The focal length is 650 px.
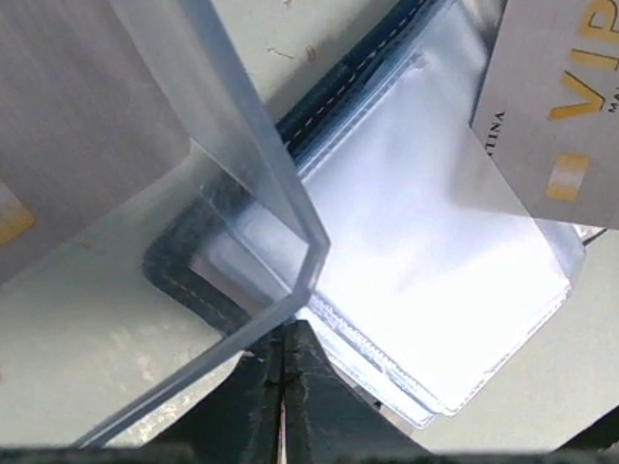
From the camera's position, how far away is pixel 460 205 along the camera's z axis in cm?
14.8

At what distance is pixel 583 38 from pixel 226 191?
84 millimetres

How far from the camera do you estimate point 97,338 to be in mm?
132

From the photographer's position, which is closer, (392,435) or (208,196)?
(392,435)

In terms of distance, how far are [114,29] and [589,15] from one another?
10.7 cm

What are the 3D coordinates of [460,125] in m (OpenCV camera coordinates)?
(0.032, -0.023, 0.142)

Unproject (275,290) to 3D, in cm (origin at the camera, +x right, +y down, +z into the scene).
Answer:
(-0.7, 1.3, 14.1)

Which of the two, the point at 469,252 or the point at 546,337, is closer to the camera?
the point at 469,252

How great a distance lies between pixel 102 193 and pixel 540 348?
0.571ft

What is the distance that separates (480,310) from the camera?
0.16 metres

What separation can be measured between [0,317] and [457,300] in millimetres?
101

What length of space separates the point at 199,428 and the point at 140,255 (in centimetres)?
5.3

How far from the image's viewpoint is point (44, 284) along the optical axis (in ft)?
0.40

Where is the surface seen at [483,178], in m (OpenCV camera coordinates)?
(0.039, -0.012, 0.149)

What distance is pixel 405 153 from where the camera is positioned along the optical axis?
0.454 ft

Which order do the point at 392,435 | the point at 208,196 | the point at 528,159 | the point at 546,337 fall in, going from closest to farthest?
the point at 392,435
the point at 208,196
the point at 528,159
the point at 546,337

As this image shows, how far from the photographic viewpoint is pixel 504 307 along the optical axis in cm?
16.6

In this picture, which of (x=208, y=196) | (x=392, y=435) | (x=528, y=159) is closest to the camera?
(x=392, y=435)

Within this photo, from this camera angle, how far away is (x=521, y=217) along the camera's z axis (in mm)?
158

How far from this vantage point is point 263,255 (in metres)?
0.14

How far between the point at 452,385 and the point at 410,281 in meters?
0.04

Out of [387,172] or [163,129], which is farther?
[387,172]

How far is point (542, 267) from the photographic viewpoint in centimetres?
16.7
